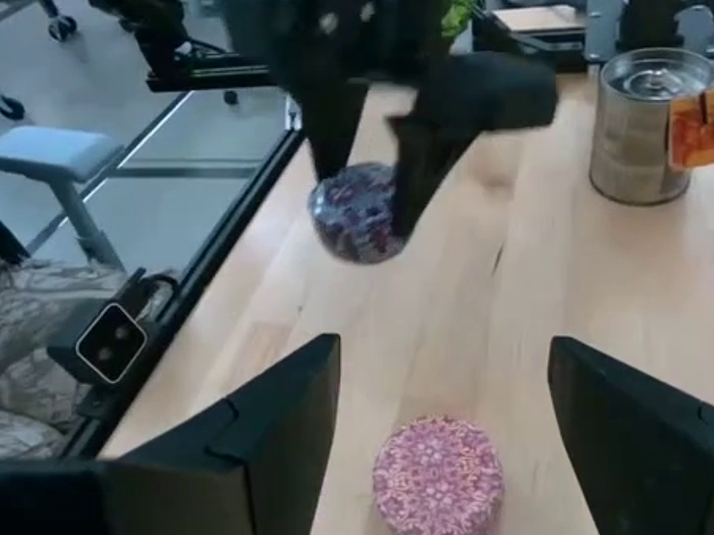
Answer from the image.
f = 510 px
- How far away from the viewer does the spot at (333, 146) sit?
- 11.9 inches
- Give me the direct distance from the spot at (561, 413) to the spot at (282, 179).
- 17.7 inches
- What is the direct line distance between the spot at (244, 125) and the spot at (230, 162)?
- 11.8 inches
